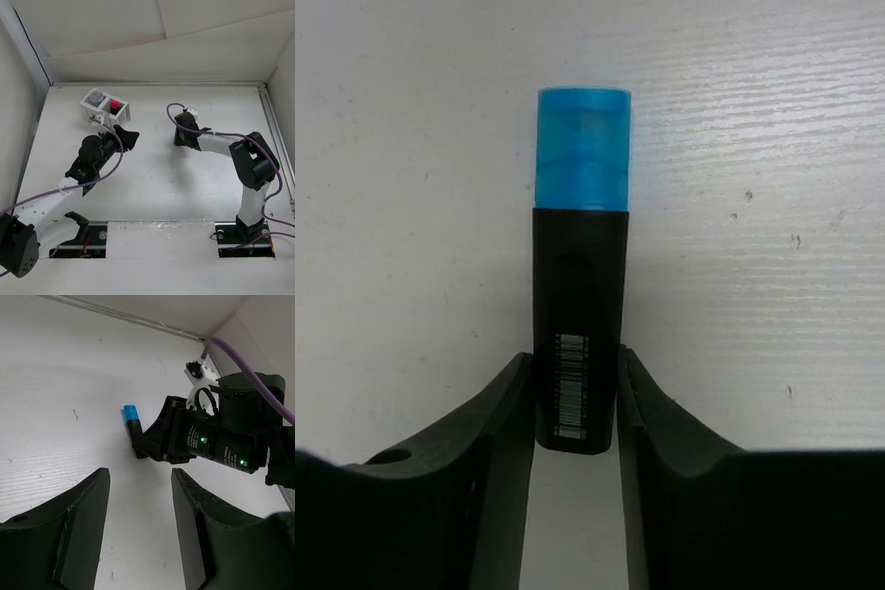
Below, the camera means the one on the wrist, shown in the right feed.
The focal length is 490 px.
In this image, the depth of the spot at [351, 344] is roughly 167 millimeters.
Between the blue-capped marker located at [582, 246] and the desk located at [814, 184], the distance is 67 millimeters.
Measured from the camera, the blue cap located at [583, 151] is 128 millimeters away.
As the crow flies, the spot at [595, 550] to the blue cap located at [583, 151] is 129 millimeters.
The distance between the camera and the desk located at [814, 184] comes out to 134 millimeters.
In camera coordinates, the blue-capped marker located at [582, 246] has a depth of 131 millimeters.
